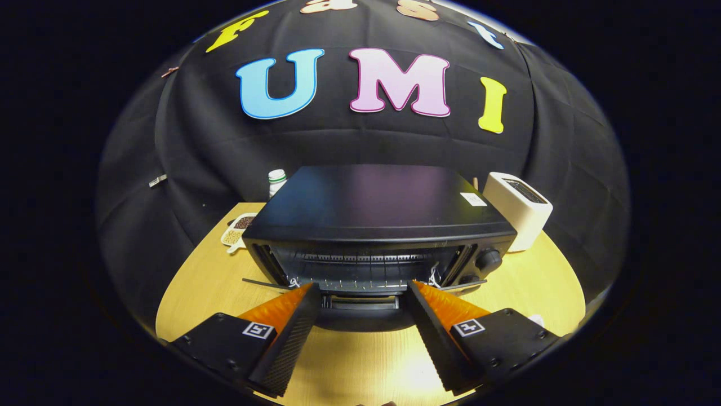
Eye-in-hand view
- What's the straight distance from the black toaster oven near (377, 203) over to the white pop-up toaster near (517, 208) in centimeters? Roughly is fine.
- around 37 centimetres
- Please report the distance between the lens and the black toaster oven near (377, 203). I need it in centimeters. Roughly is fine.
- around 23 centimetres
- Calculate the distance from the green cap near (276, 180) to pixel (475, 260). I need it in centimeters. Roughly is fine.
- around 38 centimetres
